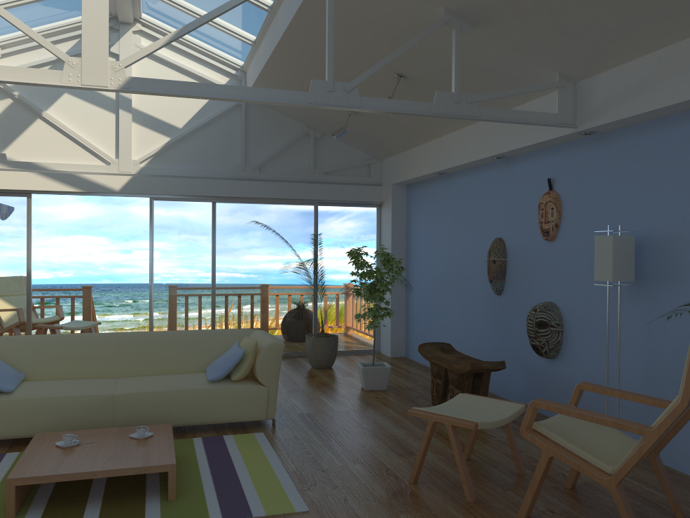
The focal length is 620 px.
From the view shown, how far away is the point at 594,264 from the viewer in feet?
14.9

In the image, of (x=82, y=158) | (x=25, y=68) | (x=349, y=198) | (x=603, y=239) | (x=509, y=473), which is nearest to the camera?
(x=25, y=68)

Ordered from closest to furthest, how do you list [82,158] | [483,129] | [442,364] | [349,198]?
[442,364] < [483,129] < [82,158] < [349,198]

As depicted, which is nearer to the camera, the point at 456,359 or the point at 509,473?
the point at 509,473

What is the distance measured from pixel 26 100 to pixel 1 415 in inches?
165

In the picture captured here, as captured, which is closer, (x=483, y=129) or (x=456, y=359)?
(x=456, y=359)

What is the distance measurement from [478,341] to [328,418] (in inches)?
76.5

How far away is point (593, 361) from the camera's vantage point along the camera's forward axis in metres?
4.55

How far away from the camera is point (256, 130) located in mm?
7768

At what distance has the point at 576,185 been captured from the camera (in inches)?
186

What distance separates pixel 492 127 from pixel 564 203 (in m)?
1.07

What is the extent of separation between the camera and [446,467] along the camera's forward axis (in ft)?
12.6

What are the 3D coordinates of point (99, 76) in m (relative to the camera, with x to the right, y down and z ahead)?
(-1.38, -1.03, 3.49)

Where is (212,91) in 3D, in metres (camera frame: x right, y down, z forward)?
(-0.78, -0.99, 3.68)

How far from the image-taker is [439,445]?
428cm

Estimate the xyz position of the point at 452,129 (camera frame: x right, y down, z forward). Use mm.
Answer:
(1076, -1293, 6194)

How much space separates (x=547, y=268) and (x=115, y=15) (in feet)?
18.3

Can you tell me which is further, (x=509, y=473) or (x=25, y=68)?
(x=509, y=473)

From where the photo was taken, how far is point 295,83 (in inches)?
259

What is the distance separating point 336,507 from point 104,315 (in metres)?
11.4

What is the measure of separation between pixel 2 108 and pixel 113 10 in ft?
5.41

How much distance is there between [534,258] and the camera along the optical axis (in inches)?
207

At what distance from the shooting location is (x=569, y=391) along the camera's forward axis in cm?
481
